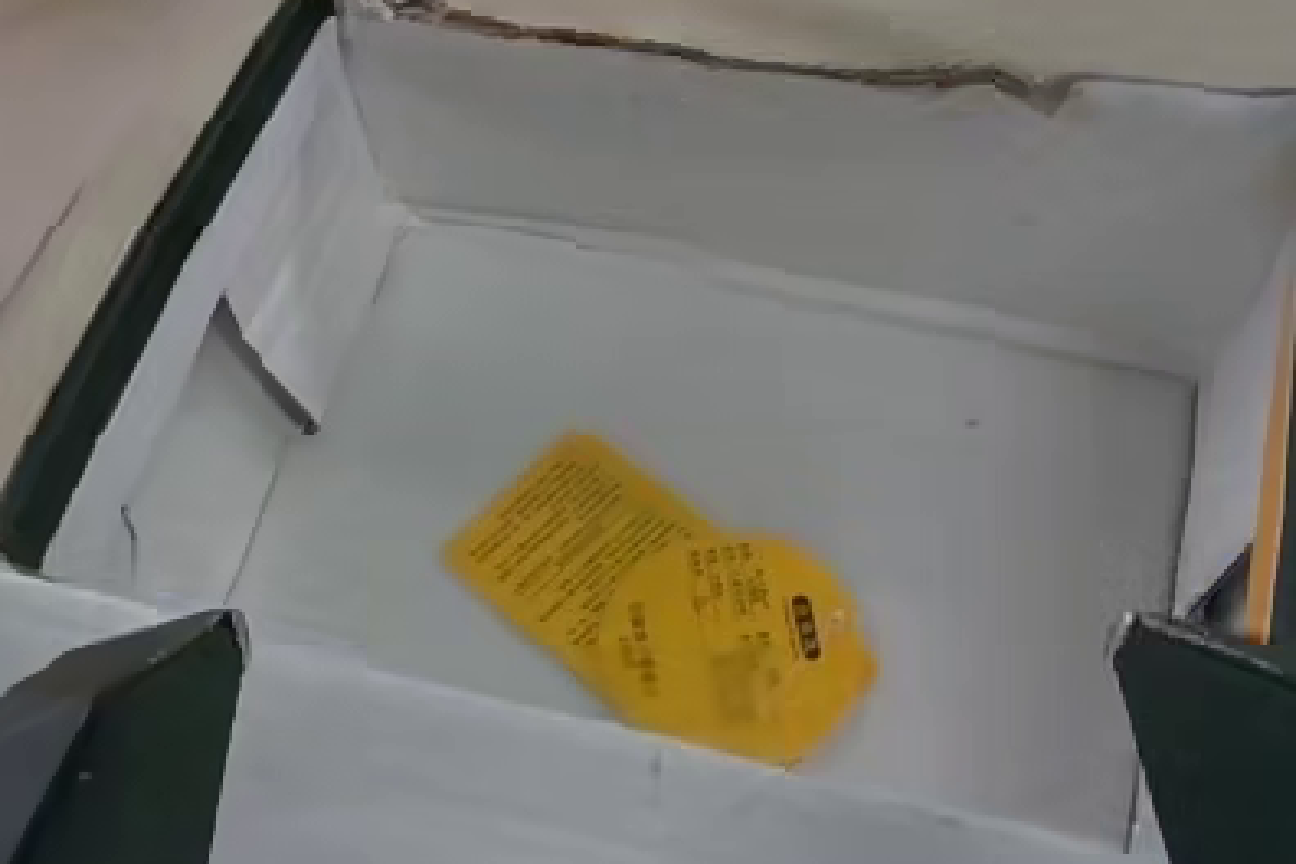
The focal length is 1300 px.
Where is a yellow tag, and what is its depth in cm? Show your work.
Position in the image: (731, 643)
Opposite edges: (610, 605), (871, 679)
Apparent size = sqrt((871 - 610)^2 + (679 - 605)^2) = 271 px
True size: about 4.6 cm
Distance from the camera = focal length * true size / apparent size = 1300 * 4.6 / 271 = 22.1 cm
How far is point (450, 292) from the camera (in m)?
0.260
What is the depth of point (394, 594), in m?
0.230
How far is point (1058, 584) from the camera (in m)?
0.219
